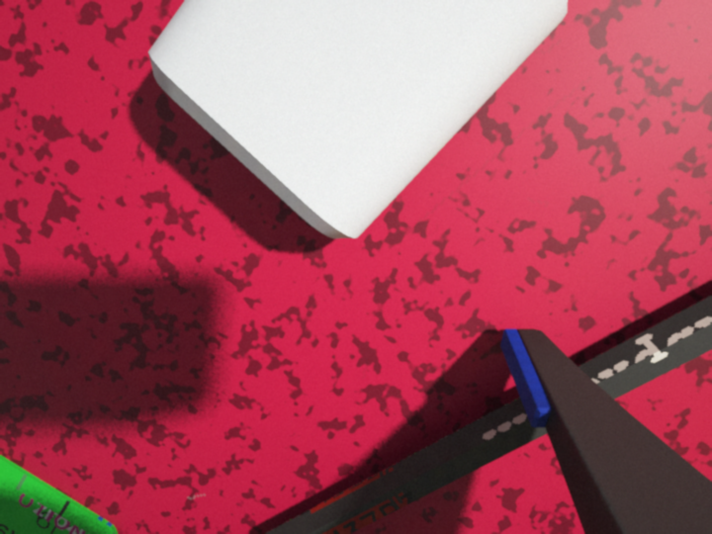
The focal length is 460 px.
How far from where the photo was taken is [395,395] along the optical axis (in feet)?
0.293

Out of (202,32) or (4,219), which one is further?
(4,219)

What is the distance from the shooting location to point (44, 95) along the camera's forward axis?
8.1 centimetres

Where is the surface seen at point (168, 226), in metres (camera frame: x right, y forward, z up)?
(-0.035, 0.085, 0.007)

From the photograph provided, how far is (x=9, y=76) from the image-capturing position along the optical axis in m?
0.081

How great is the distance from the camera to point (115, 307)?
9.0 centimetres

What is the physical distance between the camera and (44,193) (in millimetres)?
85

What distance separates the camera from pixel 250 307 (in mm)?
87

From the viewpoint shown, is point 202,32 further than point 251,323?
No

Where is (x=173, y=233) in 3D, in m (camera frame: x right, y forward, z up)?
(-0.034, 0.085, 0.006)

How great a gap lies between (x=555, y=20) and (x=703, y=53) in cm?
3.0

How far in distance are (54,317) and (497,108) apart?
0.092 meters

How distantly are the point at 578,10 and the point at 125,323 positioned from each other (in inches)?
3.82

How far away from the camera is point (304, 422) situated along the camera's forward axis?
92mm

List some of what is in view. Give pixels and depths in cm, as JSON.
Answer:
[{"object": "pencil", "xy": [505, 428], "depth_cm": 8.1}, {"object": "charger", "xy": [342, 88], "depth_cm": 6.0}]

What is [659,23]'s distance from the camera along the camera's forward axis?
71 millimetres

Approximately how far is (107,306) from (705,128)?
0.362 ft
